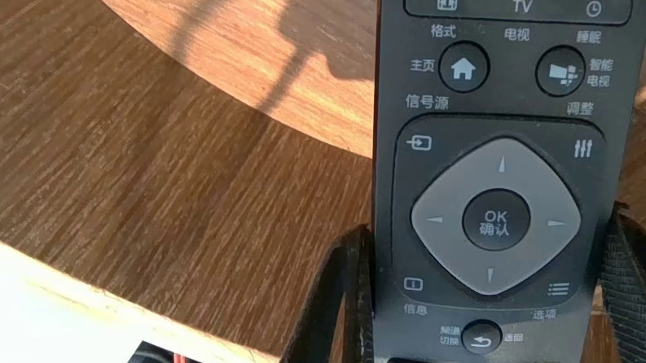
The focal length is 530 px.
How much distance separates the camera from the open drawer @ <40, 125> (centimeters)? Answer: 19.7
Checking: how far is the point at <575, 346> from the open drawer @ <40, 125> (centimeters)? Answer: 18.5
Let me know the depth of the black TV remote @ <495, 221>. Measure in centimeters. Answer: 9.4
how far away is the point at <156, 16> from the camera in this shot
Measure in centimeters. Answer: 22.4
